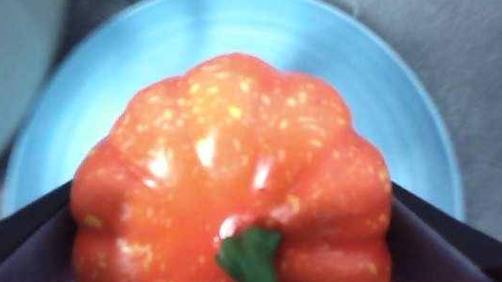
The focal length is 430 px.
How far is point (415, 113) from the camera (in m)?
0.19
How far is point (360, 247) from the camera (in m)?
0.10
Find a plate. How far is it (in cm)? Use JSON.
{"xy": [234, 23], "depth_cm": 21.9}
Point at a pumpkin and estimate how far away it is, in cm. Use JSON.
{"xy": [234, 188], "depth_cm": 9.0}
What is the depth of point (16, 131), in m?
0.21
